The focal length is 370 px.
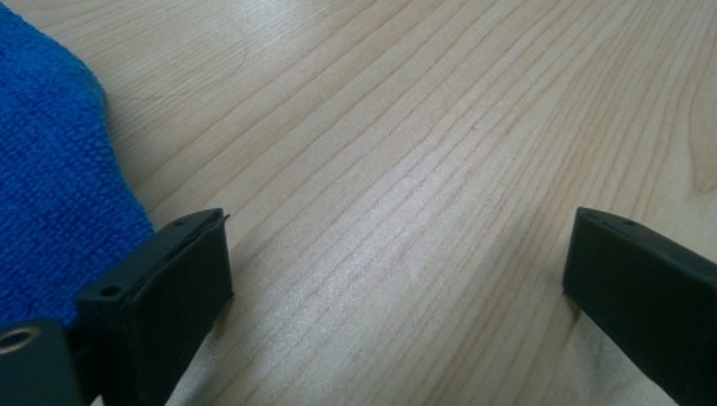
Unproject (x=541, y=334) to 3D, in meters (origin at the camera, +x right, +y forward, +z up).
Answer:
(0.046, 0.093, -0.033)

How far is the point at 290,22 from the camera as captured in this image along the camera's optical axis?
143mm

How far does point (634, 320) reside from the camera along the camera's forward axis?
6.9 centimetres

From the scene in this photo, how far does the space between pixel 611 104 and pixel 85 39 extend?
19.5 cm

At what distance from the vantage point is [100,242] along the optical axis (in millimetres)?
84

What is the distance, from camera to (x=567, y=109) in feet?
0.408

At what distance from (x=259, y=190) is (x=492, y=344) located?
77 mm

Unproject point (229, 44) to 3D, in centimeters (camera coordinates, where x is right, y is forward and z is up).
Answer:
(-4.9, 13.8, 6.0)

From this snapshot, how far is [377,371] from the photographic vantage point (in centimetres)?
8.9

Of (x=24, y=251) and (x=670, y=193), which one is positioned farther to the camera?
(x=670, y=193)

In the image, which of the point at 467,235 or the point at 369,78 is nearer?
the point at 467,235

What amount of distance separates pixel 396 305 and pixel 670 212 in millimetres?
86

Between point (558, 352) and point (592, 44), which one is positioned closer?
point (558, 352)

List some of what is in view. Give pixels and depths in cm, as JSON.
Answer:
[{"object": "cloth", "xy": [51, 178], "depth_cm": 8.9}]

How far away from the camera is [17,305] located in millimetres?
80

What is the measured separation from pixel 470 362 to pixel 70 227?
0.331 feet

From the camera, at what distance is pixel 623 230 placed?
7.2cm

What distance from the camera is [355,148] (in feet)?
0.386
